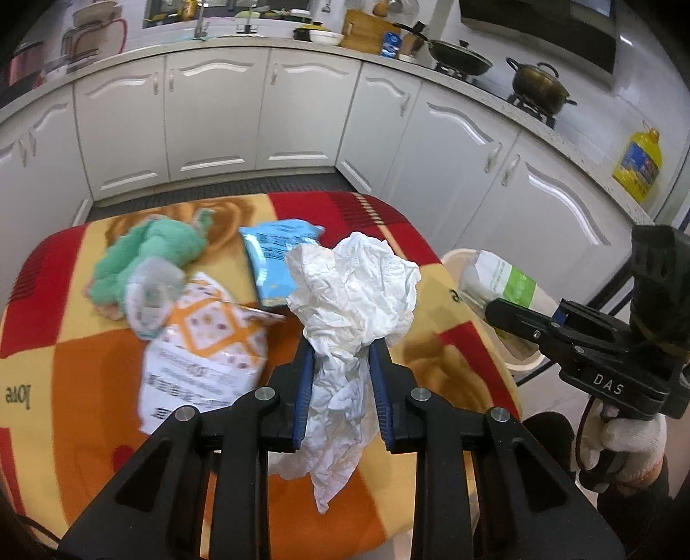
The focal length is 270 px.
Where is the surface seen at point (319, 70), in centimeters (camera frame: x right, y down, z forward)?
(-10.2, -99.1, 95.0)

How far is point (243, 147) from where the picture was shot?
1124 millimetres

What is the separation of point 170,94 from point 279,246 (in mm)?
1129

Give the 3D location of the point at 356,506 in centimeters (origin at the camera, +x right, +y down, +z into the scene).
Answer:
(1.0, 15.4, 13.2)

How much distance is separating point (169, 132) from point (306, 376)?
4.242 ft

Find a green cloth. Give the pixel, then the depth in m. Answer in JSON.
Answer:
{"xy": [151, 250], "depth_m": 0.178}

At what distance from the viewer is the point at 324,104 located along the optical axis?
43.78 inches

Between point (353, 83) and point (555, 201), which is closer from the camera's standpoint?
point (555, 201)

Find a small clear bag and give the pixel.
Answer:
(151, 297)

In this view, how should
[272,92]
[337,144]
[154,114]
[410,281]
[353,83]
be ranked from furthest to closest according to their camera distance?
[337,144] → [353,83] → [272,92] → [154,114] → [410,281]

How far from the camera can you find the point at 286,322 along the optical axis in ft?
0.713

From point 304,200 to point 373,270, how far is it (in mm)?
249

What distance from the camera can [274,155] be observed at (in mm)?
1240

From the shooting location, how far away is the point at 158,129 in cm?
82.0

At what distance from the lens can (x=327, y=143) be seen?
1.311 meters

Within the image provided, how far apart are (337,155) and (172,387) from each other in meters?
1.492

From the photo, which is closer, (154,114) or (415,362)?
(415,362)

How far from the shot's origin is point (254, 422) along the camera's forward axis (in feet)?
0.211

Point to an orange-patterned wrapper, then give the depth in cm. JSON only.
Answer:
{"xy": [207, 344], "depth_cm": 16.8}

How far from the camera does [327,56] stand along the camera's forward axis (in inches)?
35.59
